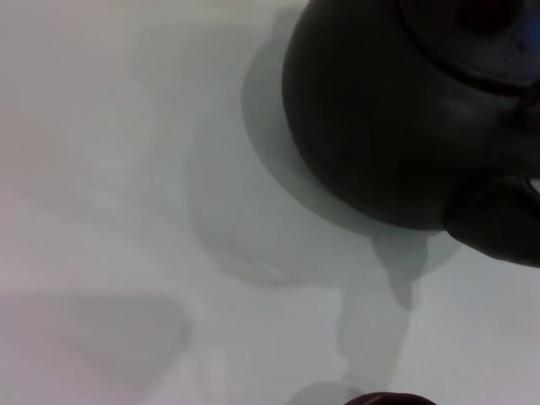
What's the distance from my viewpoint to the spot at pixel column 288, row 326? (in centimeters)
22
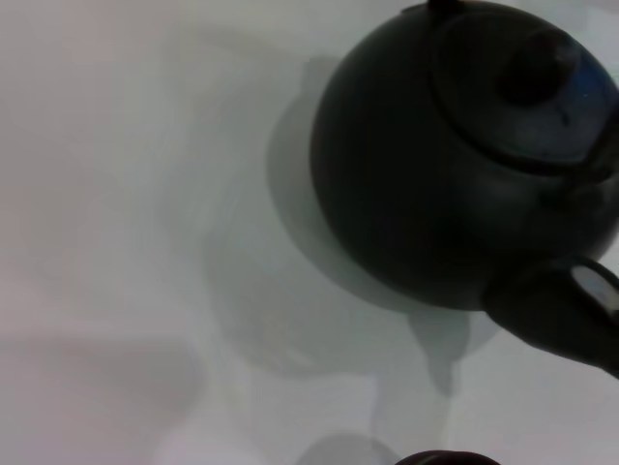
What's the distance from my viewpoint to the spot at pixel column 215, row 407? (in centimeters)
22
